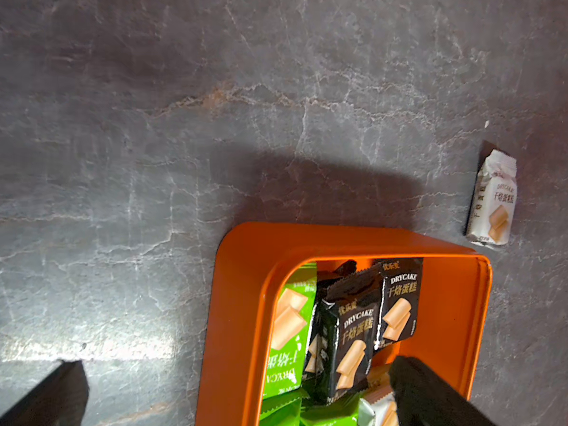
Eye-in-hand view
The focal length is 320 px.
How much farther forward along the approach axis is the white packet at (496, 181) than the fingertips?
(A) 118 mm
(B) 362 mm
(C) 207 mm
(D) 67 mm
(C)
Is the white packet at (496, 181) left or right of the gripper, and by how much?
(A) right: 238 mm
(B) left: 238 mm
(A)
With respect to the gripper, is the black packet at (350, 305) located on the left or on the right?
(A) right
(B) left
(A)
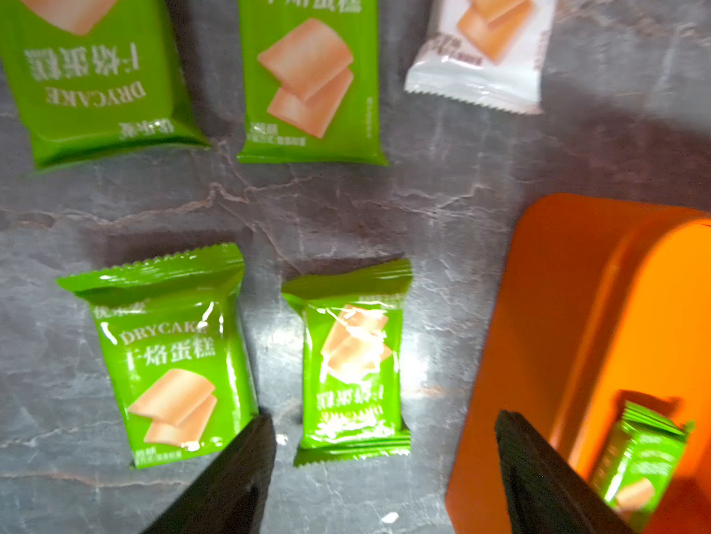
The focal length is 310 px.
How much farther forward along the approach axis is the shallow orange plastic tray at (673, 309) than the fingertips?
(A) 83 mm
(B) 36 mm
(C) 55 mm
(A)
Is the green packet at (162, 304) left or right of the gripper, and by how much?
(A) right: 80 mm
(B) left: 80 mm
(B)
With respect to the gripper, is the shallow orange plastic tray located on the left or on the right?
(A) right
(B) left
(A)
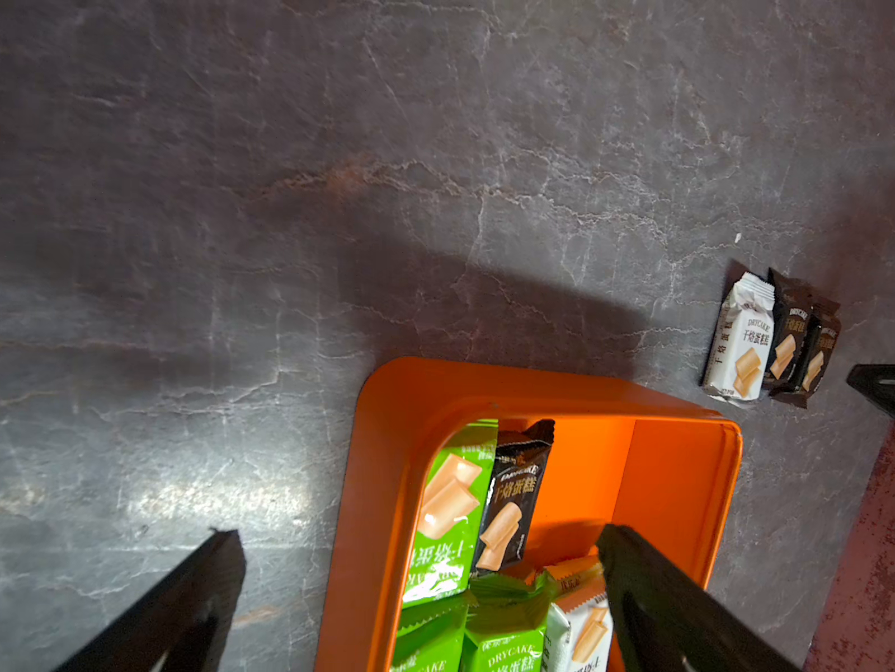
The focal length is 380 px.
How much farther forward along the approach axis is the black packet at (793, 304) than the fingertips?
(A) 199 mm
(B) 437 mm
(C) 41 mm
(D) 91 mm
(A)
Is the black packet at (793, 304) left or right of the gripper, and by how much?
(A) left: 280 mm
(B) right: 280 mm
(B)
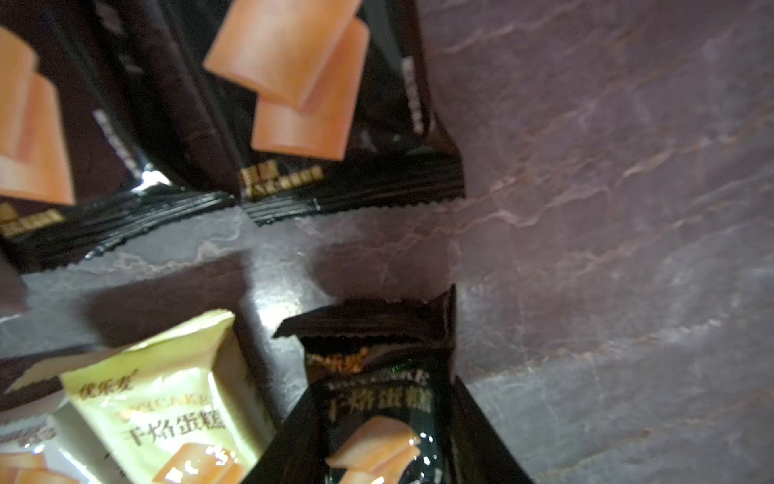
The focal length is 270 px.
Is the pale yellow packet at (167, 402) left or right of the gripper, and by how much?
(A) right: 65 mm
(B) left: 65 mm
(B)
